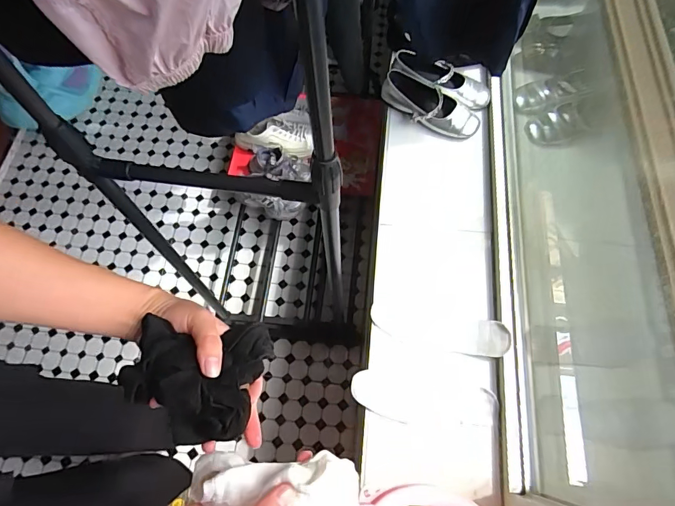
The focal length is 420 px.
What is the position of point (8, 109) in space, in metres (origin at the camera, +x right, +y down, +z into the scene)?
(-0.964, -0.420, 1.231)

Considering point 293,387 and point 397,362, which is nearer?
point 397,362

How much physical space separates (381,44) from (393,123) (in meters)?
0.761

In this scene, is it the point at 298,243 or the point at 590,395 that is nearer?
the point at 590,395

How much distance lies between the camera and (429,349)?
2.478ft

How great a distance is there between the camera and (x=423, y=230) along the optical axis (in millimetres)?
866

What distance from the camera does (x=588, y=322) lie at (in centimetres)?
77.3

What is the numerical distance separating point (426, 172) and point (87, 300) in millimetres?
729

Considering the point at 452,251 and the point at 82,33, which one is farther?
the point at 452,251

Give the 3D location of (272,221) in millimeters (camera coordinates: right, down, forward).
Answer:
(-194, -94, 1260)

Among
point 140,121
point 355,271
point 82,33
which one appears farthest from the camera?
point 140,121

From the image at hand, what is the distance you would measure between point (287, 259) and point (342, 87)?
62.0 cm

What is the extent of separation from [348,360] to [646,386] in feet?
2.092

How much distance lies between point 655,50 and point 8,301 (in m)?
1.493

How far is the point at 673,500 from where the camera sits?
639 mm

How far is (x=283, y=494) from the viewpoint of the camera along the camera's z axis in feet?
1.002

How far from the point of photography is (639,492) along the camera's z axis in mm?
646

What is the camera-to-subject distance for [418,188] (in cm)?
90.8

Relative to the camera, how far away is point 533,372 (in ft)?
2.365

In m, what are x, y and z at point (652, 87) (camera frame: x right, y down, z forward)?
(0.841, -0.443, 1.125)

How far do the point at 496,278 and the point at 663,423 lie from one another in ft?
1.144

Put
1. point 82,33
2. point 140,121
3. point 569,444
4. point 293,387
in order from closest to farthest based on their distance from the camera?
point 82,33
point 569,444
point 293,387
point 140,121

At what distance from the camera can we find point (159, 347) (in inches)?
13.82
